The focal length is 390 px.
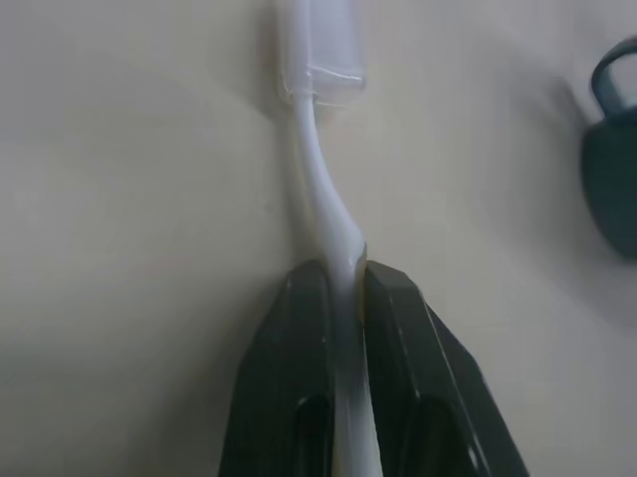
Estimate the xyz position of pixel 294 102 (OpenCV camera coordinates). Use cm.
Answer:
(-0.6, -3.6, 10.2)

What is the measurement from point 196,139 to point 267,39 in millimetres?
38

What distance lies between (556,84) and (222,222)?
167mm

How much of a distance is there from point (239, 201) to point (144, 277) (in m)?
0.028

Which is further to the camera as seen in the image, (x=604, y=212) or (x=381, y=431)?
(x=604, y=212)

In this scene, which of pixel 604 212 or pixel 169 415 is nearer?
pixel 169 415

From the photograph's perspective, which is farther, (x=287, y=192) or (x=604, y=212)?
(x=604, y=212)

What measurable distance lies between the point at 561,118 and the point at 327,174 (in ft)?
0.442

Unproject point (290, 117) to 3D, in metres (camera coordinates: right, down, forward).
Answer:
(-0.008, -0.033, 0.107)

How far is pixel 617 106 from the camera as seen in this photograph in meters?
0.172

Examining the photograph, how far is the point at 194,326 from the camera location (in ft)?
0.278

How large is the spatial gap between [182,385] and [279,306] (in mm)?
29

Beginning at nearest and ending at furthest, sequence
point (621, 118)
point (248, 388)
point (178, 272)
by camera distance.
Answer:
point (248, 388) < point (178, 272) < point (621, 118)

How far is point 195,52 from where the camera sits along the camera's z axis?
0.100 metres

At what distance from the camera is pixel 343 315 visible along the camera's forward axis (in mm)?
89

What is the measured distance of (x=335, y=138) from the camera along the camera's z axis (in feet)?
0.369

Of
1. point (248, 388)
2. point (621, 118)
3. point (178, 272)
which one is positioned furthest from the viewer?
point (621, 118)

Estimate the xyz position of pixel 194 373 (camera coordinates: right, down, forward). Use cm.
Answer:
(-2.6, 2.8, 8.2)

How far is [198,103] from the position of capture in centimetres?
9.7

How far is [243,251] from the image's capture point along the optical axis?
3.70 inches

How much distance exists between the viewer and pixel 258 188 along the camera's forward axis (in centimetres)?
9.9

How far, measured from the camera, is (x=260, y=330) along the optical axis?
6.7cm

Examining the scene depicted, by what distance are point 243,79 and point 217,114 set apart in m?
0.013
